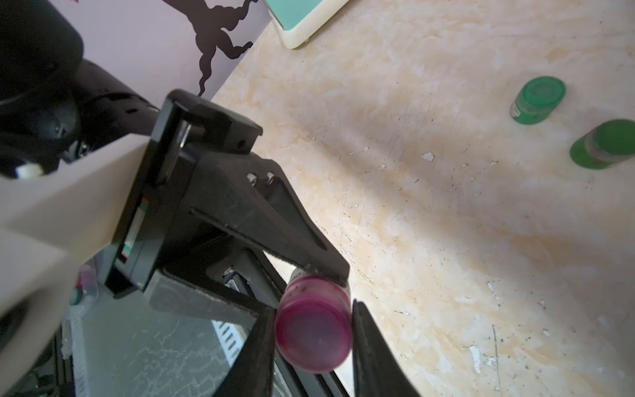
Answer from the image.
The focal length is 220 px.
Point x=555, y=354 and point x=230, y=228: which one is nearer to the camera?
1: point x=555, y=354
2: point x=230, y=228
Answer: 2
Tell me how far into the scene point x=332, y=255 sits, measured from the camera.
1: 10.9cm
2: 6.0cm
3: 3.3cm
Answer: 1
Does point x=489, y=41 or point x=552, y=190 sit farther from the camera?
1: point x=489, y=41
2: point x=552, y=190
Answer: 1
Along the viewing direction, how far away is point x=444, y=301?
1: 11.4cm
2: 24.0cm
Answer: 2
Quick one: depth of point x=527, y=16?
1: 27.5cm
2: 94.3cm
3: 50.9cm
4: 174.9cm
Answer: 1
